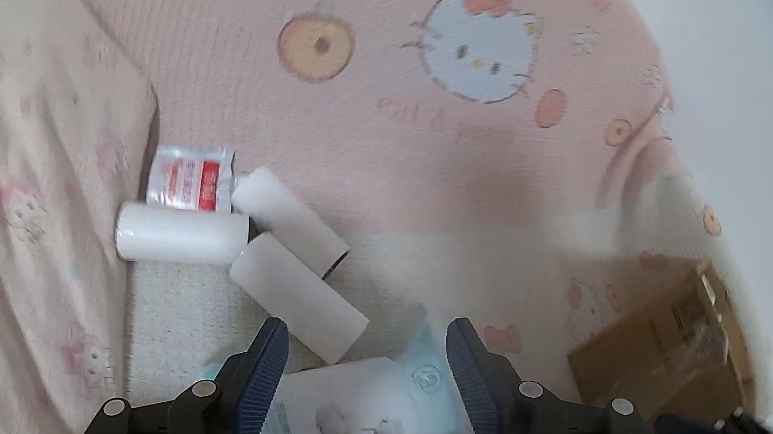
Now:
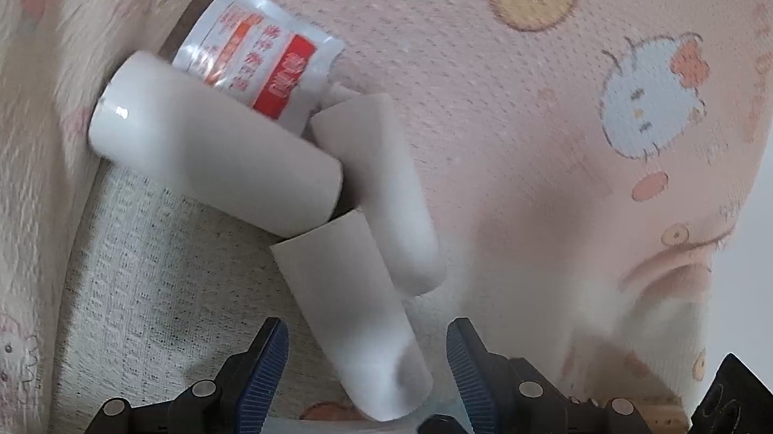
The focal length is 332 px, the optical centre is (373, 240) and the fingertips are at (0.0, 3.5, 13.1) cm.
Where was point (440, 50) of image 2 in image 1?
[289, 123]
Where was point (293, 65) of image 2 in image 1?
[210, 178]
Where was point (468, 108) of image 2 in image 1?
[332, 147]
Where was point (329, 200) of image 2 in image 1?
[244, 237]
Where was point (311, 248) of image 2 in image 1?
[243, 264]
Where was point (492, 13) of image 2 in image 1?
[305, 81]
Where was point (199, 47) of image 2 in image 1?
[156, 191]
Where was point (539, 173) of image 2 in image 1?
[427, 158]
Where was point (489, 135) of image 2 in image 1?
[360, 155]
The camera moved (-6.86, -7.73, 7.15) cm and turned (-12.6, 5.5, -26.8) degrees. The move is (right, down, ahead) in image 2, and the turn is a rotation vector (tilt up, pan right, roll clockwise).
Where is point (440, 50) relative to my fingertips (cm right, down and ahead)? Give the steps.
In image 1: (289, 123)
Lens distortion: too large to triangulate
Estimated depth ≈ 16.5 cm
Right of the camera ≈ 3.9 cm
Down from the camera ≈ -10.9 cm
From the fingertips = (right, down, depth) - fingertips = (3.9, -10.9, 16.5) - (0.0, 3.5, 13.1) = (3.9, -14.4, 3.4) cm
Between the fingers? no
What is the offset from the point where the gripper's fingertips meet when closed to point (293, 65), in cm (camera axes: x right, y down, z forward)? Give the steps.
In image 1: (210, 178)
Lens distortion: too large to triangulate
Estimated depth ≈ 14.5 cm
Right of the camera ≈ -3.9 cm
Down from the camera ≈ -8.7 cm
From the fingertips = (right, down, depth) - fingertips = (-3.9, -8.7, 14.5) - (0.0, 3.5, 13.1) = (-3.9, -12.2, 1.4) cm
Between the fingers? no
